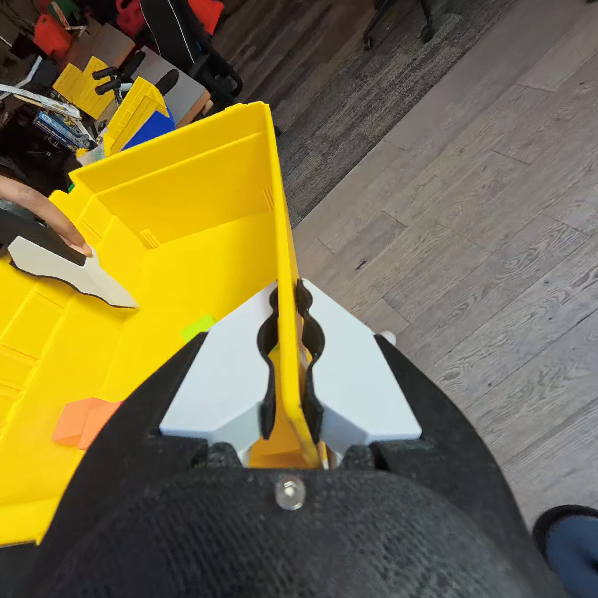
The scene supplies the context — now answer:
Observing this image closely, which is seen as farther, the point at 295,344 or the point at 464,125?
the point at 464,125

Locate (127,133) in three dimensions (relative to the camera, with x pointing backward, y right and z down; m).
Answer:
(-1.083, -0.694, -0.667)

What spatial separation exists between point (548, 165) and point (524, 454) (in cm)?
104.3

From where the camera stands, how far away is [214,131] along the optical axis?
0.827 ft

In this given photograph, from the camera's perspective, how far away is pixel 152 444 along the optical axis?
2.34 inches

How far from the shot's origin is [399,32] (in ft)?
5.576

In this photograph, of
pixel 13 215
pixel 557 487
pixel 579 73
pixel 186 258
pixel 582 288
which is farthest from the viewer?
pixel 579 73

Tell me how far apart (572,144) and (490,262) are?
1.757 feet

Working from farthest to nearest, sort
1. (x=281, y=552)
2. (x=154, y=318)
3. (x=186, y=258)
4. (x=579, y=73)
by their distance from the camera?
1. (x=579, y=73)
2. (x=186, y=258)
3. (x=154, y=318)
4. (x=281, y=552)

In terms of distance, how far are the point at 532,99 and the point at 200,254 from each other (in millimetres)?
1607

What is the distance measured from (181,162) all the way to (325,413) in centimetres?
28.7

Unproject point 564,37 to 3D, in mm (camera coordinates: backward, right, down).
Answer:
(-1208, 1127, -1112)

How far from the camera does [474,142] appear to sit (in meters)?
1.234

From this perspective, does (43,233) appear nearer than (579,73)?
Yes

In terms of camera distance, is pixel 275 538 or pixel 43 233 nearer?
pixel 275 538

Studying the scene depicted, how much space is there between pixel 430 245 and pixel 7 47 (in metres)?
6.531

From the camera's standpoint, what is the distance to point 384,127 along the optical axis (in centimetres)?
150.7

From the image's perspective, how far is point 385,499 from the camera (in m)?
0.048

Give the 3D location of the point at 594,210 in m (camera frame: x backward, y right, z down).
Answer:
(-0.951, 1.001, -0.299)

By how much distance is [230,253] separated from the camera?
0.287m

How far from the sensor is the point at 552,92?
1.151m

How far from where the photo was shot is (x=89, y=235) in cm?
26.1

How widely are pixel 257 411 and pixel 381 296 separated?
1.180m
